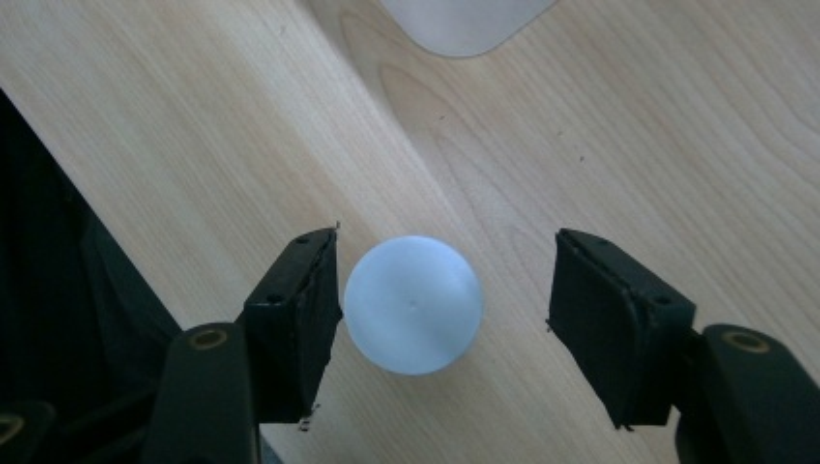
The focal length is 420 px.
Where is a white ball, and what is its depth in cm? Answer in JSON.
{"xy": [414, 304], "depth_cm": 12.1}
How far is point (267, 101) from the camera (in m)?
0.177
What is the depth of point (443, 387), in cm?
17.0
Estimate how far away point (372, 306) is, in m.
0.121
